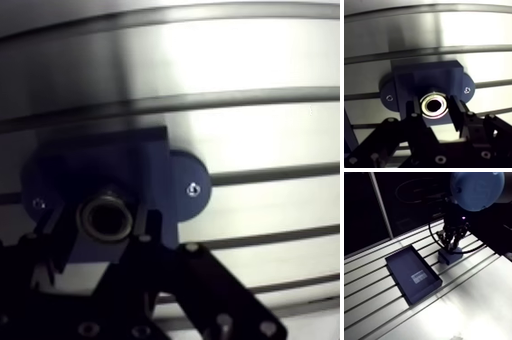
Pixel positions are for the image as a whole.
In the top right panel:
<question>How far away does the surface at column 406, row 50 sit from the point where this was shot?</question>
<answer>19.4 cm.</answer>
<question>whats closer to the camera the surface at column 468, row 66 or the housing located at column 428, row 76</question>
<answer>The housing located at column 428, row 76.</answer>
<question>what depth is the surface at column 438, row 135 at</question>
<answer>25.3 cm.</answer>
<question>between the bearing located at column 434, row 106 and the surface at column 482, row 125 which is further from camera</question>
<answer>The bearing located at column 434, row 106.</answer>
<question>Which is closer to where the photo was taken from, the surface at column 365, row 23 or the surface at column 416, row 116?</question>
<answer>The surface at column 416, row 116.</answer>
